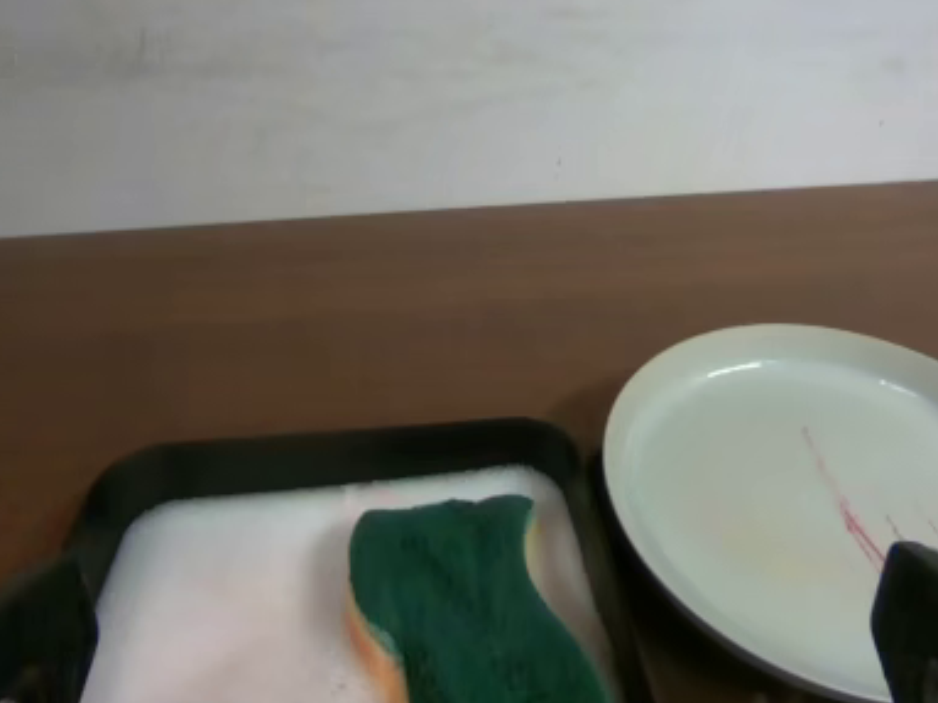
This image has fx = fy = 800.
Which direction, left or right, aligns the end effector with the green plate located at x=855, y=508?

Right!

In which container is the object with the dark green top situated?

In the black-rimmed tray

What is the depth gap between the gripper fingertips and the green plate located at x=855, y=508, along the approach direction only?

The green plate located at x=855, y=508 is 18.5 cm ahead.

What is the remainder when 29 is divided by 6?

Five

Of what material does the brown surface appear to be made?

Wood

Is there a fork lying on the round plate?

No, there is not

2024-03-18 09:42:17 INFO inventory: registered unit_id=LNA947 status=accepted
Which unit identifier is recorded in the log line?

The recorded unit identifier is LNA947.

